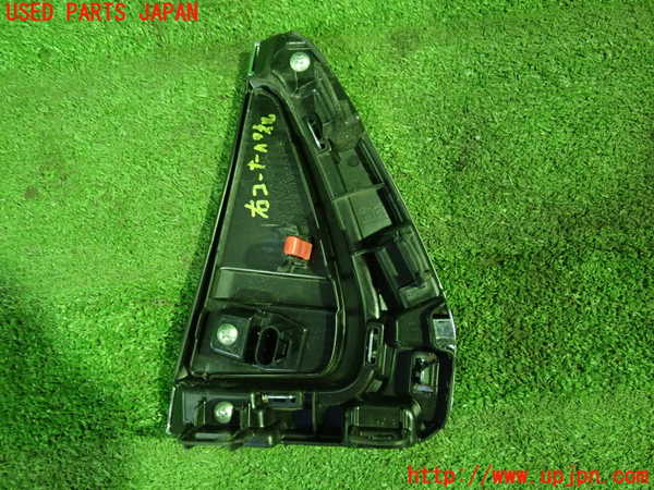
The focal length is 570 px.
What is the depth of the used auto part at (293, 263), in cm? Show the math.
Endpoints: (293, 32), (197, 444)
Physical size ≈ 33.8 cm
Size in the image = √((293 − 197)² + (444 − 32)²) = 423 px
Depth = focal length × physical size ÷ size in the image = 570 × 33.8 ÷ 423 = 45.5 cm
